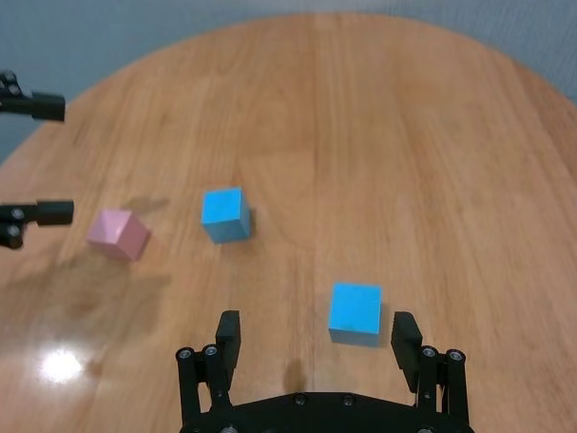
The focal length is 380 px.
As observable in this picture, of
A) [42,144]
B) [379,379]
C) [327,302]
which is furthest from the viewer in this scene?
[42,144]

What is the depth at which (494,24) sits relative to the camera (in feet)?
1.417

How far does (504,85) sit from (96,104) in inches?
17.65

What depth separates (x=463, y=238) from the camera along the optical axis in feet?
0.884

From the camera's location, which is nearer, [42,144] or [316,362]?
[316,362]

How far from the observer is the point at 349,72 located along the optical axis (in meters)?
0.401

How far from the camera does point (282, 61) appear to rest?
0.435 meters

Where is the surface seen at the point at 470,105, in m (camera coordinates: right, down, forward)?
(0.167, -0.102, 0.342)

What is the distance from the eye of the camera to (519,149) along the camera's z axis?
0.304m

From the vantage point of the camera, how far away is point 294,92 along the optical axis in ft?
1.307

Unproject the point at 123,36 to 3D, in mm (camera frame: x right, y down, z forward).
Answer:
(-264, -287, 601)

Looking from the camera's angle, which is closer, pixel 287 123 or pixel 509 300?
pixel 509 300

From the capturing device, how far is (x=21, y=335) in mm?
292

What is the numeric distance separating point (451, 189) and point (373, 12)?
0.283 m

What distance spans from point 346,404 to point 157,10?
599 millimetres

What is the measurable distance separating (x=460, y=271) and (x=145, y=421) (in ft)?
0.761

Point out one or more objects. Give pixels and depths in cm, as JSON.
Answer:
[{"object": "blue block", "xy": [355, 313], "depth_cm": 22.3}]

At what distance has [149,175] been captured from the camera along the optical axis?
1.207ft
